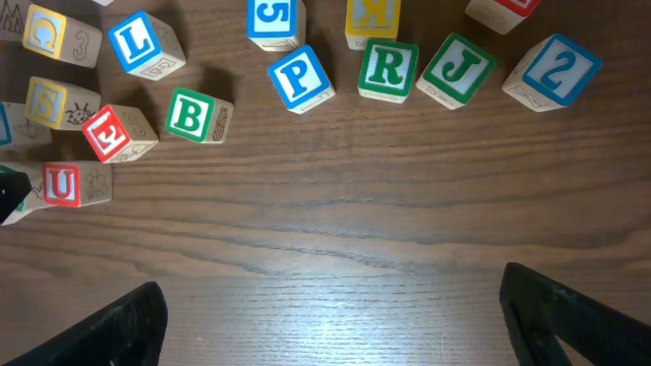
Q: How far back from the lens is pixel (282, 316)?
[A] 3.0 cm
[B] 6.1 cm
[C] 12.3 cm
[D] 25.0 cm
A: D
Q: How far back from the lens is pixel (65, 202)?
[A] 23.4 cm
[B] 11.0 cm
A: A
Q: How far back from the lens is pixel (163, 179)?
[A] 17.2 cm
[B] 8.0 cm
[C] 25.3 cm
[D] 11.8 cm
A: C
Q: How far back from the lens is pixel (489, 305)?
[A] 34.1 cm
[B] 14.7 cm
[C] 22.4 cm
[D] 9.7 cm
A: C
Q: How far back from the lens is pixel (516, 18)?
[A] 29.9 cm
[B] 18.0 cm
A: B
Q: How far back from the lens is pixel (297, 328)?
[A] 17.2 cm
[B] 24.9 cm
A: B
